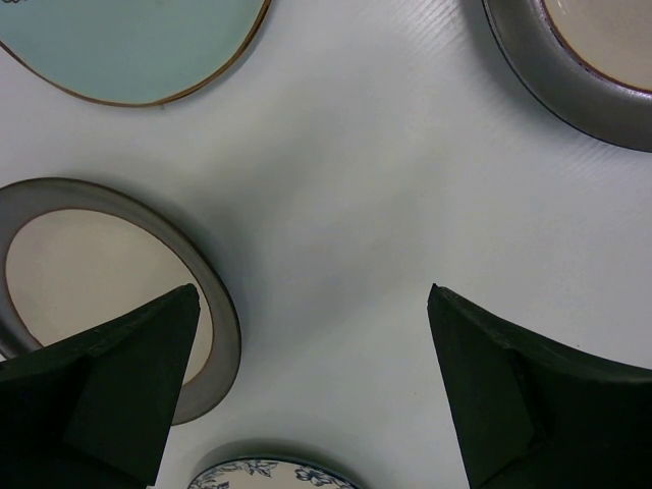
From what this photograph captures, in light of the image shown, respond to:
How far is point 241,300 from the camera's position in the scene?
1.006 ft

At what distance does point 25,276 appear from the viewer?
1.070ft

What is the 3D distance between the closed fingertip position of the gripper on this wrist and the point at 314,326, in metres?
0.164

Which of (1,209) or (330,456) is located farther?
(330,456)

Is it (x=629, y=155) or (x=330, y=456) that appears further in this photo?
(x=330, y=456)

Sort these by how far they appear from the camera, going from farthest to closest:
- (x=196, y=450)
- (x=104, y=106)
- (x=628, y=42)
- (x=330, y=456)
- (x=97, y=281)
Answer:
(x=196, y=450) > (x=330, y=456) > (x=97, y=281) > (x=104, y=106) > (x=628, y=42)

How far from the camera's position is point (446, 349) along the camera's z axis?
0.127 m

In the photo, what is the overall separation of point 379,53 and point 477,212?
0.366 feet

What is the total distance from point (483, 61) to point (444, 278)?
0.136 m

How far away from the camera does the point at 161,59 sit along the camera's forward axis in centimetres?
23.7

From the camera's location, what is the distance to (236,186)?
10.49 inches

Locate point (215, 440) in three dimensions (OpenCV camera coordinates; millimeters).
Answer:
(-112, 191, 387)

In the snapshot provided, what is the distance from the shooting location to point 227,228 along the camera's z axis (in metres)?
0.281

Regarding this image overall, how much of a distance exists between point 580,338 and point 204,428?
333 mm

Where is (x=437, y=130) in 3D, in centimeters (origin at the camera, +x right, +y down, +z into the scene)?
(6.3, -6.7, 23.2)

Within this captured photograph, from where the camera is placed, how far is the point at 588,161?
22.8 cm

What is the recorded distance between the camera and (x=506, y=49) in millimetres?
188

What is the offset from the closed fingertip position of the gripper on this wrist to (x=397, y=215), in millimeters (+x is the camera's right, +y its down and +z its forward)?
(51, -38, 109)

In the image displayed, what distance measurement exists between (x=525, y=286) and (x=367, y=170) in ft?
0.434

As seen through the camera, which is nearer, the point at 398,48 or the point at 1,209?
the point at 398,48

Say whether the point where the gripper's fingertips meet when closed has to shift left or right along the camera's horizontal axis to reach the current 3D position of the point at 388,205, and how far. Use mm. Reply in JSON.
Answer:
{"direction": "right", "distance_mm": 44}

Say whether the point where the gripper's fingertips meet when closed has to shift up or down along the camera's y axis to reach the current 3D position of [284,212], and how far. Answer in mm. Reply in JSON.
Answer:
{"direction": "up", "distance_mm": 40}

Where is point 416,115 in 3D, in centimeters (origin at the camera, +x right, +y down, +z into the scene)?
(5.0, -7.5, 23.0)

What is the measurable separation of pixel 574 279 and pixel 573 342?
0.053 m

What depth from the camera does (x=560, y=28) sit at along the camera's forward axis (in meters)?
0.192

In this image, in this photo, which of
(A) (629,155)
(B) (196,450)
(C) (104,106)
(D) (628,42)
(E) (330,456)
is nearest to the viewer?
(D) (628,42)

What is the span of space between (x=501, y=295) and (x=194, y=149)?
228 millimetres
